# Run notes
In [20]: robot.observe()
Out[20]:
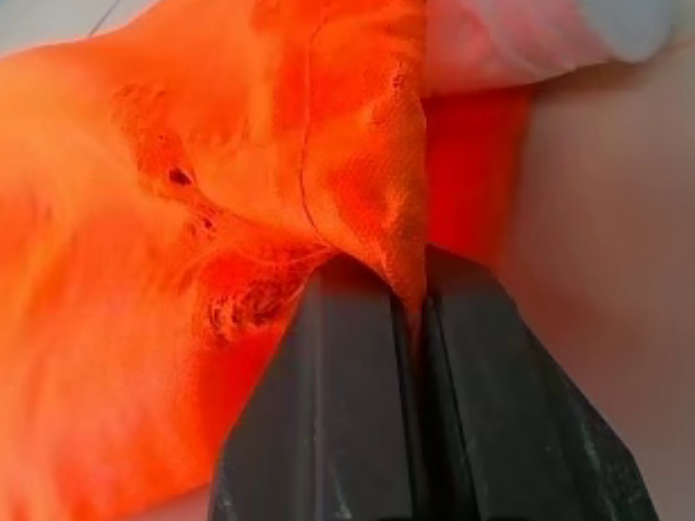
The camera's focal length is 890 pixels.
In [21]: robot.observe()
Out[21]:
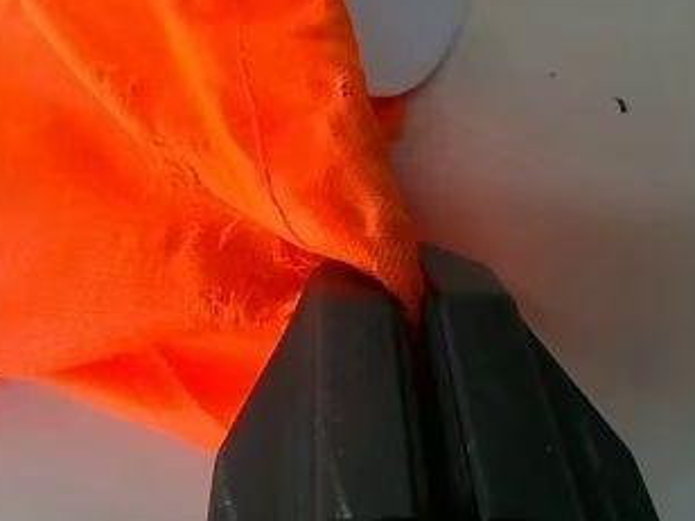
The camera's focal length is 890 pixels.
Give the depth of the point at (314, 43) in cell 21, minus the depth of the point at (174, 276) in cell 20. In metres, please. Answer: -0.031 metres.
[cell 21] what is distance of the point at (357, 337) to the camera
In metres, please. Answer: 0.076 metres.
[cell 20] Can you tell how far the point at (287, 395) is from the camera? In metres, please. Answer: 0.073 metres.
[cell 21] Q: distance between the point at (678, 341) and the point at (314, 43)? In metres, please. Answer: 0.054 metres.
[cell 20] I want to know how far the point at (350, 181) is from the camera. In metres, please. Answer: 0.096 metres.
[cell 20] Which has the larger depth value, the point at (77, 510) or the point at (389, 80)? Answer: The point at (77, 510).
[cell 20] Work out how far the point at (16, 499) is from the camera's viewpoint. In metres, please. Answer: 0.164 metres.
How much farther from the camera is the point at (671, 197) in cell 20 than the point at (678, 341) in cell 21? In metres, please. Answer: 0.022 metres.
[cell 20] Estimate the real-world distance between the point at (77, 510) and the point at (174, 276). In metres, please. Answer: 0.048 metres.
